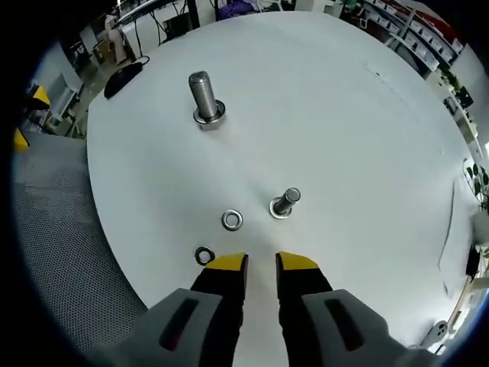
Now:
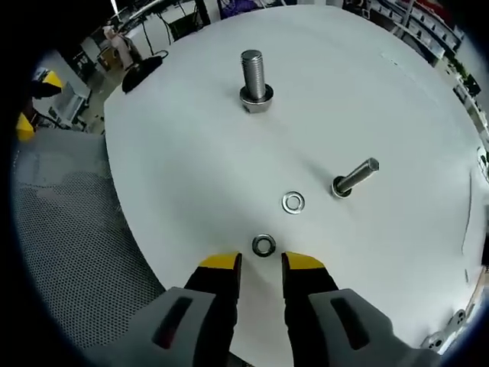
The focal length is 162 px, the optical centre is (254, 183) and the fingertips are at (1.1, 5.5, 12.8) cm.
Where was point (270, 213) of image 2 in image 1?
[212, 228]
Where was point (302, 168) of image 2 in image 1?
[245, 188]
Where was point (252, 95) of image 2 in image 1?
[203, 115]
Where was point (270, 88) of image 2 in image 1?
[223, 104]
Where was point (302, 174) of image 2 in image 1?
[243, 194]
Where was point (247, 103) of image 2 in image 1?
[199, 122]
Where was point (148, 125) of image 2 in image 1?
[120, 136]
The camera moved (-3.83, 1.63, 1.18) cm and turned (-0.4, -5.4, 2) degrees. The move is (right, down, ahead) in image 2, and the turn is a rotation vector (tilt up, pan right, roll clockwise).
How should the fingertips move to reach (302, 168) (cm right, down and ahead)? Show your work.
Same point in image 1: (245, 188)
Lens distortion: small
Corrected for the turn = (245, 188) rotated by (0.4, 5.4, -2) degrees = (260, 187)
Parallax in x = 260 - 302 = -42 px
Pixels from centre = 260 - 254 = 6 px
Depth = (focal length * move right - pixels from centre * move ahead) / parallax = (162 * (-3.83) - 6 * 1.18) / (-42) = (-620.46 - 7.08) / (-42) = -627.54 / (-42) = 14.9 cm
Right of the camera: about 4.6 cm
Down from the camera: about -1.4 cm
From the fingertips = (right, down, depth) - fingertips = (4.6, -1.4, 14.9) - (1.1, 5.5, 12.8) = (3.5, -6.9, 2.1) cm
Is that point where the fingertips would close? no
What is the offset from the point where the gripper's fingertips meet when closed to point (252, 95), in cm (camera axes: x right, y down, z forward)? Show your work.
Same point in image 1: (203, 115)
Lens distortion: too large to triangulate
Depth: about 14.5 cm
Right of the camera: about -0.2 cm
Down from the camera: about -8.7 cm
From the fingertips = (right, down, depth) - fingertips = (-0.2, -8.7, 14.5) - (1.1, 5.5, 12.8) = (-1.3, -14.2, 1.7) cm
Is that point where the fingertips would close? no
